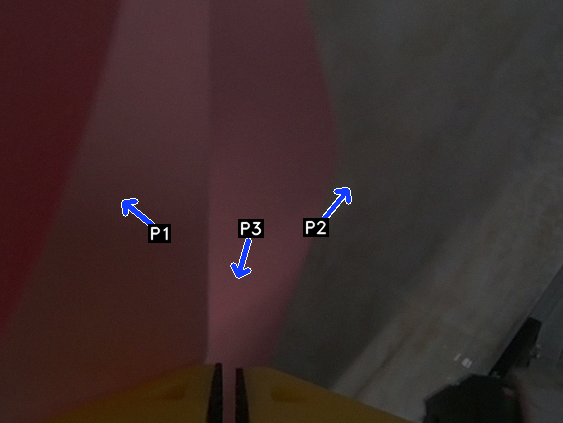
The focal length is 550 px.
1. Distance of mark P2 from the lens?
It's about 0.17 m away.
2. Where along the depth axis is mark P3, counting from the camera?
I'd estimate 0.14 m.
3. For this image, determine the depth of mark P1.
Looks like 0.10 m.
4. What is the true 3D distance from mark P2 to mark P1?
roughly 0.08 m
